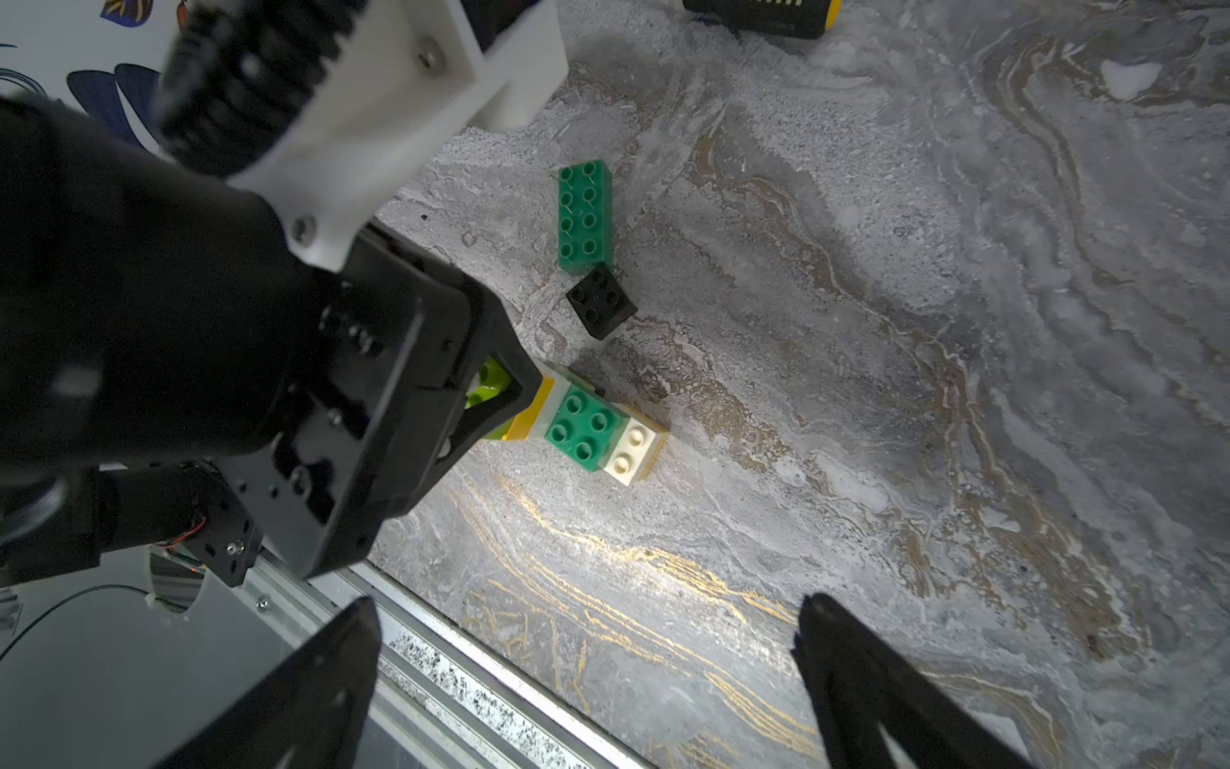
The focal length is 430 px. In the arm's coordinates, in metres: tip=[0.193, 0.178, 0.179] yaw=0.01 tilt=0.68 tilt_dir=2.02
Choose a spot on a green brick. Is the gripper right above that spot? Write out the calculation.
Green brick: at (587, 222)
Spot straight below the gripper: (693, 508)
Error right in the picture ≈ -0.060 m
Error up in the picture ≈ 0.167 m
Picture right, in the arm's axes = (cos(yaw), sin(yaw)) = (cos(0.01), sin(0.01)) = (1.000, 0.010)
Picture up, in the arm's axes = (-sin(yaw), cos(yaw)) = (-0.010, 1.000)
Move = error right × picture right + error up × picture up = -0.060 × (1.000, 0.010) + 0.167 × (-0.010, 1.000) = (-0.062, 0.166) m
Target = tip + move = (0.193, 0.178) + (-0.062, 0.166) = (0.131, 0.344) m
Distance to move = √((-0.062)² + 0.166²) = 0.177 m
Lined up (within 0.02 m)? 0.177 ≥ 0.02, so no
